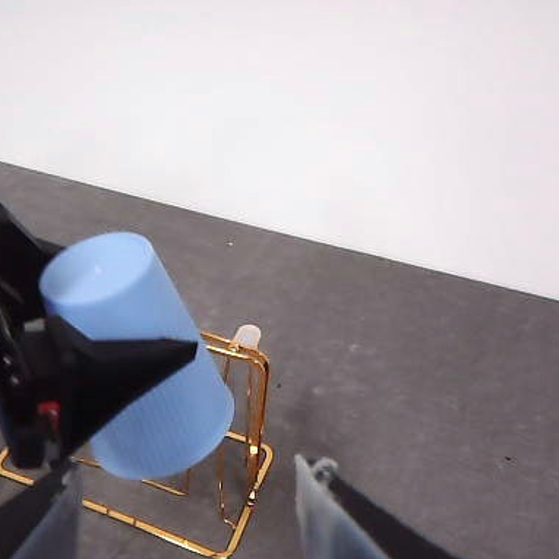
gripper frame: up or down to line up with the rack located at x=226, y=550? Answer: down
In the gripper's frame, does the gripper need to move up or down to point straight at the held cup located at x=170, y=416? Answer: down
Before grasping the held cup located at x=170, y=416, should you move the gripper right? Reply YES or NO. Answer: NO
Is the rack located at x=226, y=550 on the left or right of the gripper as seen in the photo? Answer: right
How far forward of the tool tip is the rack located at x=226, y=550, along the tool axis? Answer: 33.3 cm
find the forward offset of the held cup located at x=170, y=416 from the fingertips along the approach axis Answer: 20.0 cm
